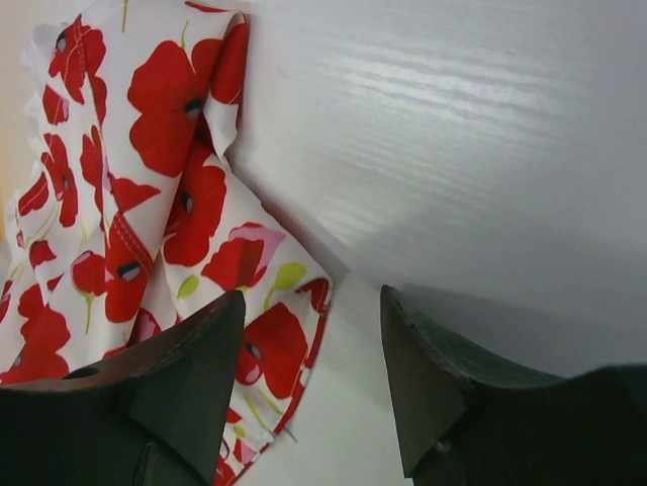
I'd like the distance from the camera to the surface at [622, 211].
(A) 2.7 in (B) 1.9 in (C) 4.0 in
(C) 4.0 in
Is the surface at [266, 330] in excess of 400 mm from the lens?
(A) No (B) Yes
(A) No
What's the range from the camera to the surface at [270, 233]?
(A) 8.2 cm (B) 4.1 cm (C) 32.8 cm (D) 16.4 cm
(D) 16.4 cm
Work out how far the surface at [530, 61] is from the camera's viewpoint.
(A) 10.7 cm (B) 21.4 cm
(A) 10.7 cm
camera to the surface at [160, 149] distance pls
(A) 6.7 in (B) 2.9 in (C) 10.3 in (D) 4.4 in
(A) 6.7 in
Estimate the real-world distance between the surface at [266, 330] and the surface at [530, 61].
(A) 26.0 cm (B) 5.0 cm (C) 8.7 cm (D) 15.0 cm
(D) 15.0 cm
